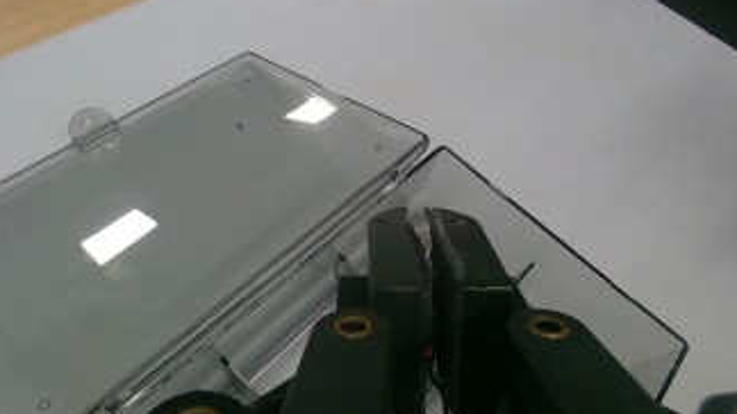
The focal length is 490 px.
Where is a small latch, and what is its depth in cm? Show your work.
Location: (92, 128)
Edge pixels: (69, 129), (119, 129)
Size in pixels = 119 − 69 = 50 px
Physical size ≈ 2.2 cm
Depth = focal length × physical size / size in pixels = 490 × 2.2 / 50 = 21.6 cm
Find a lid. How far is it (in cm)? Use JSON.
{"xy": [78, 276], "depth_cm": 19.7}
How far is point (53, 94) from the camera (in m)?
0.236
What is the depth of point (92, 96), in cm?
24.0
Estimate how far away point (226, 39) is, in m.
0.275
